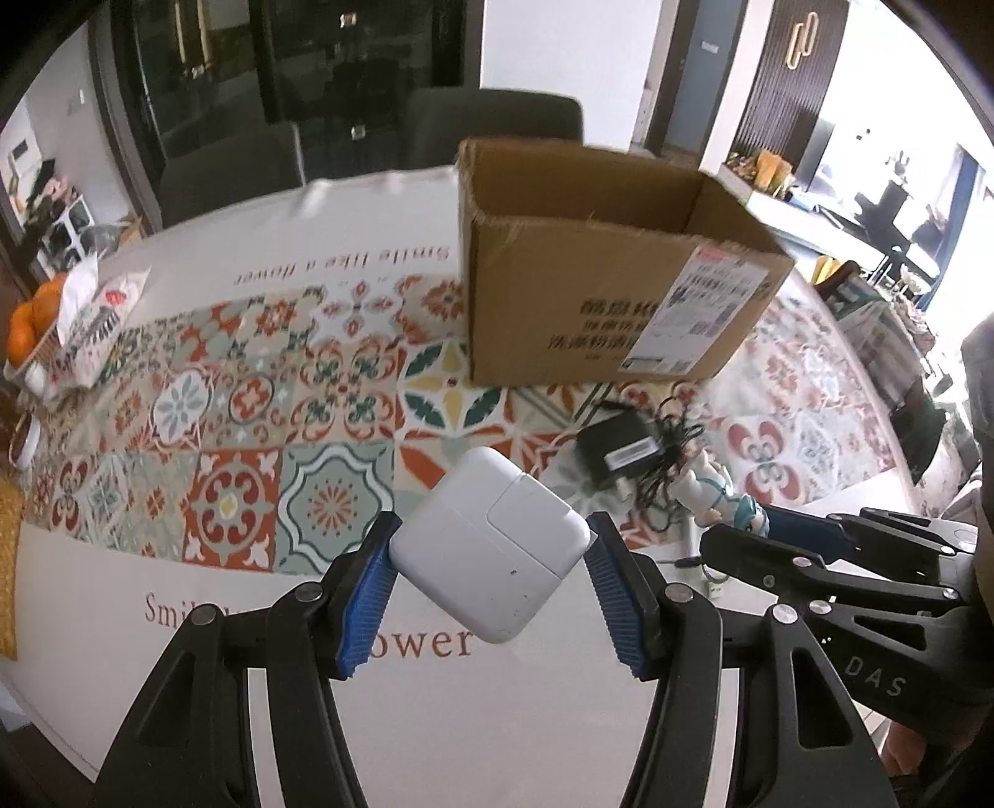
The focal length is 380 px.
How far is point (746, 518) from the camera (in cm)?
12.9
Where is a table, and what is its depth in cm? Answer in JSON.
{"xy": [498, 714], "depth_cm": 19.0}
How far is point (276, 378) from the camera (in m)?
0.304
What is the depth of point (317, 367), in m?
0.313
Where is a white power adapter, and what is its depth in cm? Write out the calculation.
Position in the image: (492, 547)
Endpoints: (428, 493), (552, 595)
Size in the image = sqrt((552 - 428)^2 + (595 - 493)^2) = 161 px
Physical size ≈ 4.3 cm
Depth = focal length * physical size / size in the image = 380 * 4.3 / 161 = 10.1 cm
